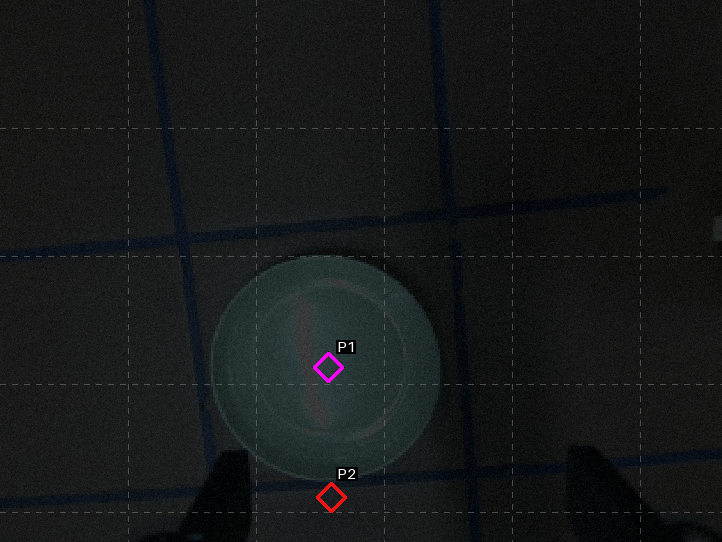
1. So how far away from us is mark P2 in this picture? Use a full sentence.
The estimated depth of mark P2 from the camera is 0.499m.
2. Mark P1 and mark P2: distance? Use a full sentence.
Taking depth into account, mark P1 and mark P2 are 0.129m apart.
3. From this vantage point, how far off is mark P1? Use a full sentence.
In camera coordinates, mark P1 has a depth of 0.479m.
